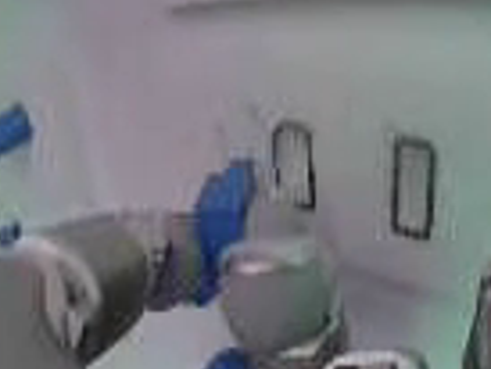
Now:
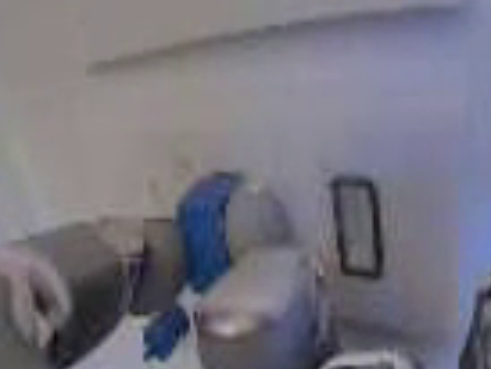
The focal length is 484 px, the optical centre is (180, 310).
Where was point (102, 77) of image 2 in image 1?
[182, 20]
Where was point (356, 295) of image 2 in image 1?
[404, 253]
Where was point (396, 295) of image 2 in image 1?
[440, 256]
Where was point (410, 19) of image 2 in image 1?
[480, 4]
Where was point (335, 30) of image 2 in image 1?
[412, 4]
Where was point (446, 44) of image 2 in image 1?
out of view
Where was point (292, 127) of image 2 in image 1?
[362, 87]
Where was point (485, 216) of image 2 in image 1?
out of view
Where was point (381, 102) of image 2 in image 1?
[447, 75]
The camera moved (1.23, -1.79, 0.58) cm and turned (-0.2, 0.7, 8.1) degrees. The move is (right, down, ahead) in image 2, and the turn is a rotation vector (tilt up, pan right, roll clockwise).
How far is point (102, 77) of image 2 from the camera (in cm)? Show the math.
Same point in image 1: (182, 20)
Lens distortion: too large to triangulate
Estimated depth ≈ 14.2 cm
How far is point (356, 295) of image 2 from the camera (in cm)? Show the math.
Same point in image 1: (404, 253)
Lens distortion: too large to triangulate
Estimated depth ≈ 12.4 cm
